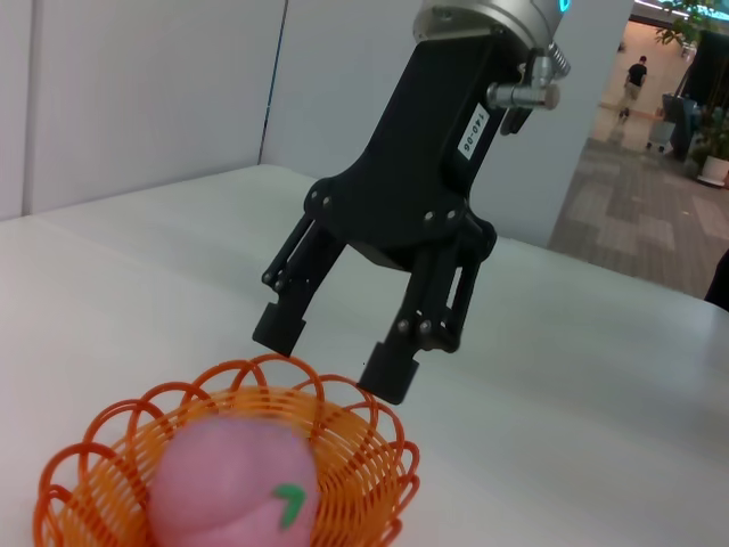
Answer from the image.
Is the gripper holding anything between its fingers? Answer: No, it's empty.
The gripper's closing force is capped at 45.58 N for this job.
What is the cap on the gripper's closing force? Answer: 45.58 N
The white wall panel at (148, 91) and the point at (538, 180): which one is nearer to the camera? Return JSON. Answer: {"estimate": "white wall panel at (148, 91)"}
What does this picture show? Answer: A black two-fingered robot gripper hovers over a white table beside an orange woven basket holding a pink object with a green leaf shape on it.
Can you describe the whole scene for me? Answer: A black robot gripper reaches in from the top over a white table, with its two fingers open near an orange basket that holds a rounded pink object. Pale panels stand behind the table. At the upper right, the view opens onto an indoor space with a wood-look floor, some plants and a person in the distance.
